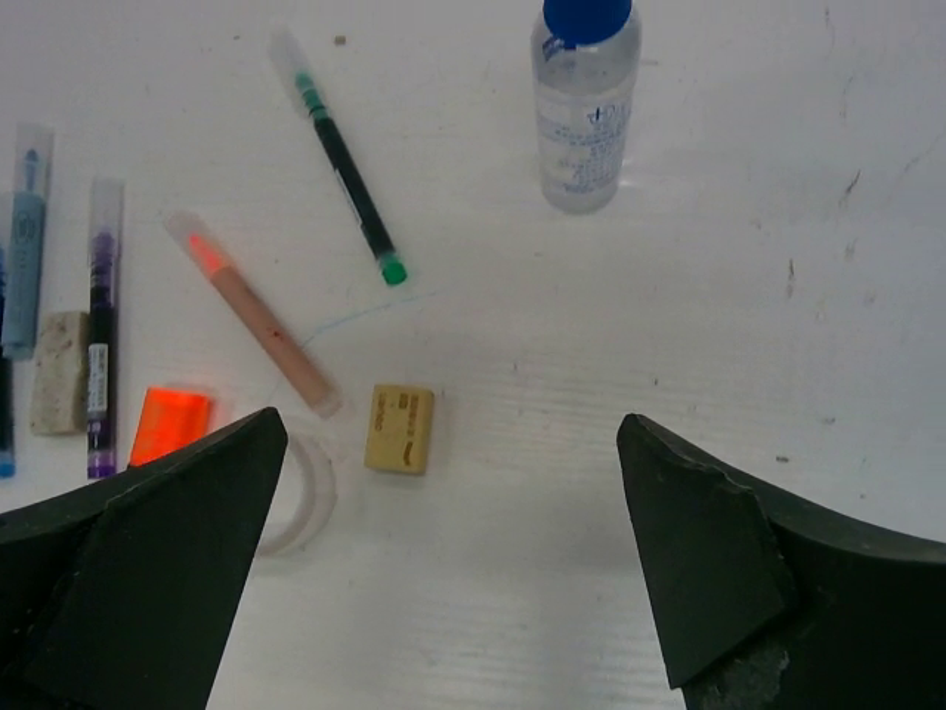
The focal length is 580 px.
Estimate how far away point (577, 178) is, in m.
0.211
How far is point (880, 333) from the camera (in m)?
0.208
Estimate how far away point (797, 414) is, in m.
0.207
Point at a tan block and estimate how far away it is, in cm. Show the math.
Location: (399, 429)
Edges: (394, 473), (405, 384)
Apparent size = √((405 − 394)² + (473 − 384)²) = 90 px
Physical size ≈ 3.3 cm
Distance from the camera = focal length × physical size / apparent size = 580 × 3.3 / 90 = 21.3 cm
